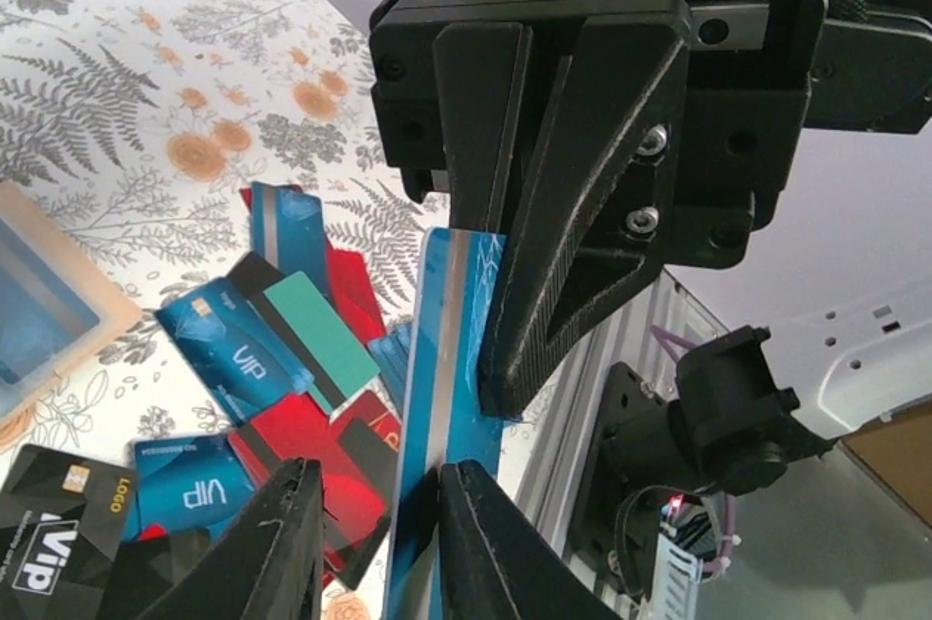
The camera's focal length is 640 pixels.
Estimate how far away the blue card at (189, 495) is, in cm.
30.2
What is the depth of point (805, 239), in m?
0.651
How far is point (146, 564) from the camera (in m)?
0.280
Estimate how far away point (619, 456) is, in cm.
47.9
